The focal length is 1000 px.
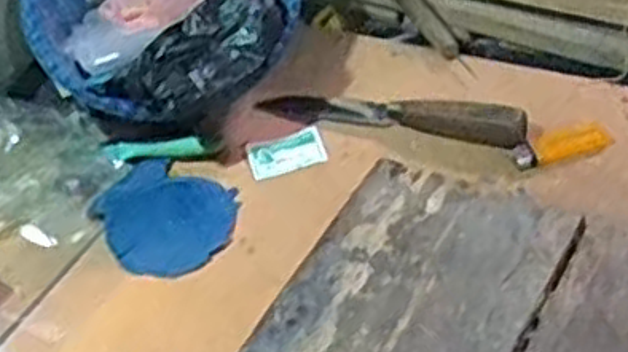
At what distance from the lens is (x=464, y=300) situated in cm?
68.4

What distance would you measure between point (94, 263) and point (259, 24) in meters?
0.239

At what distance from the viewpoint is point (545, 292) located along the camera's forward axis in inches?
26.51

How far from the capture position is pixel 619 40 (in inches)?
36.00

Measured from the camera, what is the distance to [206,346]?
73.2 centimetres

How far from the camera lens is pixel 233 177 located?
86.6 cm

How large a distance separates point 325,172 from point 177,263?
0.149 meters

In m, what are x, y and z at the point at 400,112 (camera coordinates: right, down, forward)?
(0.076, -0.056, 0.871)

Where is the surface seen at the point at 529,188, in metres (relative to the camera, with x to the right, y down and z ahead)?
(0.172, 0.010, 0.789)

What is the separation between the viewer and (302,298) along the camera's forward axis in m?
0.711

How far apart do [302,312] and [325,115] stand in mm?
245

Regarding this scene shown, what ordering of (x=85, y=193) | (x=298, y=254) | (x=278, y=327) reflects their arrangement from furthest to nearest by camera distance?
(x=85, y=193)
(x=298, y=254)
(x=278, y=327)

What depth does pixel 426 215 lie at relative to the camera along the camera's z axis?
74.5 cm

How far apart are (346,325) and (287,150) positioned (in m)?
0.231

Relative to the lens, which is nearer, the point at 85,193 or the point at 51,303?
the point at 51,303

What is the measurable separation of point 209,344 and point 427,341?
0.166m

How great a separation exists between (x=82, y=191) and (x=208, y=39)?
179mm

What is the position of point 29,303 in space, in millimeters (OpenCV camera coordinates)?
(-225, 100, 801)

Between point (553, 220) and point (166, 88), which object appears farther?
point (166, 88)

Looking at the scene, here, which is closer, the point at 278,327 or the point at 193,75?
the point at 278,327

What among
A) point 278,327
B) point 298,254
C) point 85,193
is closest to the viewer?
point 278,327

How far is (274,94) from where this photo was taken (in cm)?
92.4

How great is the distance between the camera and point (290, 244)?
2.606 ft
